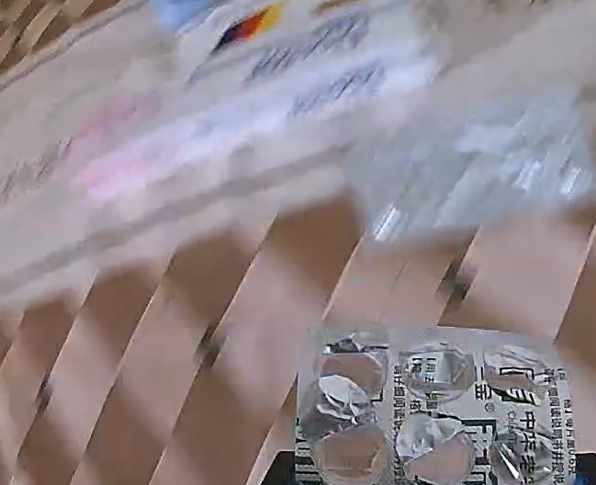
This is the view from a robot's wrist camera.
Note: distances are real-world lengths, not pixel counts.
* **point-to-point distance the spot at pixel <163, 186>–the spot at pixel <122, 207>:** 3.0 cm
* **depth to the spot at pixel <588, 412>:** 18.3 cm
* **depth to the spot at pixel <274, 361>:** 24.4 cm
* **the spot at pixel <122, 207> distance from lens:** 32.5 cm
* **estimated depth of the spot at pixel <556, 141>:** 23.2 cm
* **camera-to-spot at pixel <498, 263> distance:** 22.1 cm
